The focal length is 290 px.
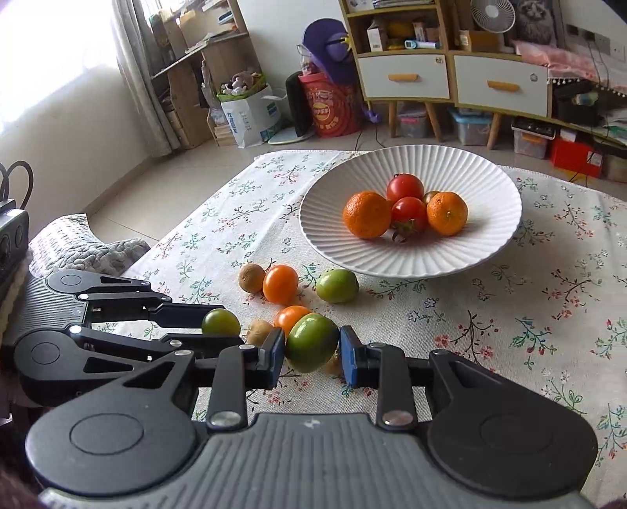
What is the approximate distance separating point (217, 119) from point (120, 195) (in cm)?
95.6

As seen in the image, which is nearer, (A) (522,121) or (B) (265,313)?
(B) (265,313)

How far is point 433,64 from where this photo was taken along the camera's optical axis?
79.6 cm

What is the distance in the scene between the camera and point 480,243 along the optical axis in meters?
0.192

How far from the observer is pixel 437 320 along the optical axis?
19.7 cm

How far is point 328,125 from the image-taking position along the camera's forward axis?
1284mm

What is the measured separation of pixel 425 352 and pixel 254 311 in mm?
149

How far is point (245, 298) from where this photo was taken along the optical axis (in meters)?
0.270

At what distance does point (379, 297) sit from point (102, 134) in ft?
7.747

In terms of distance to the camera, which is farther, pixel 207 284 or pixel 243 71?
pixel 243 71

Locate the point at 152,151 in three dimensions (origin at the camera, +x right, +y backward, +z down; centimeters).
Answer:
(-126.7, -195.0, -91.5)

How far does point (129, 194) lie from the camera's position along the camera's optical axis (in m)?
1.719

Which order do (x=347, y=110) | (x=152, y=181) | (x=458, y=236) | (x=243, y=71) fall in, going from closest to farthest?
(x=458, y=236), (x=347, y=110), (x=243, y=71), (x=152, y=181)

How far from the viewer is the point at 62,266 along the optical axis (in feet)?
1.079

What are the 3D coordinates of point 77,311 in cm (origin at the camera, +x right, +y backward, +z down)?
(-14.1, -13.2, 2.7)

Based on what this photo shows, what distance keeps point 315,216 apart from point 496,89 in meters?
0.979

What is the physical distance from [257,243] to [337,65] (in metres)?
1.129

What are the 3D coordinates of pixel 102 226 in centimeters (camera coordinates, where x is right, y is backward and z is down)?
(-131.4, -148.0, -25.1)

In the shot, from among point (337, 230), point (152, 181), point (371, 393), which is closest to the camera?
point (371, 393)

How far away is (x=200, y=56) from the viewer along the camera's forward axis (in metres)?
1.381

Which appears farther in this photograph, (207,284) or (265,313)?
(207,284)

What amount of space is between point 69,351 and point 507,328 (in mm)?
274

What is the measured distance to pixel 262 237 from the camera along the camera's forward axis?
1.075ft
